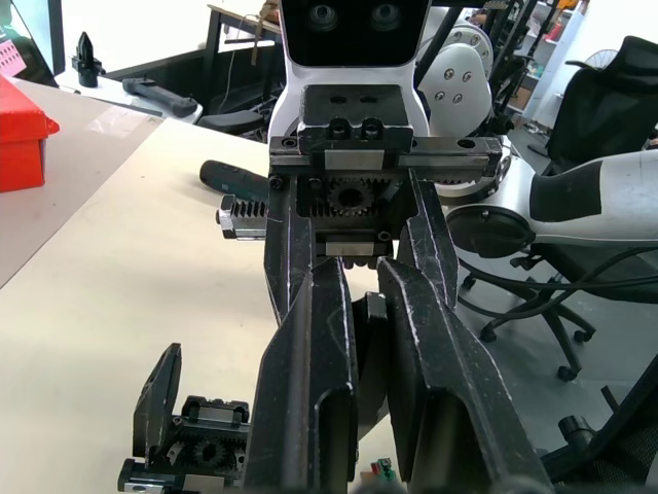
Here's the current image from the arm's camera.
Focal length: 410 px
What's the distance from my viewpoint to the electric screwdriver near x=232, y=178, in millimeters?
518 mm.

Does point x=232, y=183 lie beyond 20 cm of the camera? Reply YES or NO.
YES.

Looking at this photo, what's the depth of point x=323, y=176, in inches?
5 in.

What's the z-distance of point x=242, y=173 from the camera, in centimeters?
52 cm.

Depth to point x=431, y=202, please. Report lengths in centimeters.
13 cm.

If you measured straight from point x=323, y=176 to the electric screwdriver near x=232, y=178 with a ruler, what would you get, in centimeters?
41 cm.

